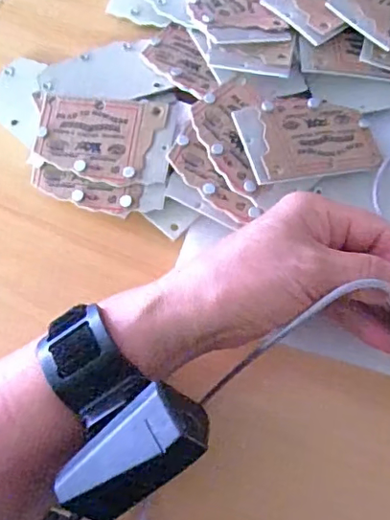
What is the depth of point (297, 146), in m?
0.319
